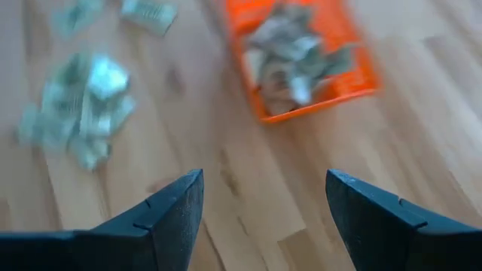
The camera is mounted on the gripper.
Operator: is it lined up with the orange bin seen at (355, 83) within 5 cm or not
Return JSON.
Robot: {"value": false}
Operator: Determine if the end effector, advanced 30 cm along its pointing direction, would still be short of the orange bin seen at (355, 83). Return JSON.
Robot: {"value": false}
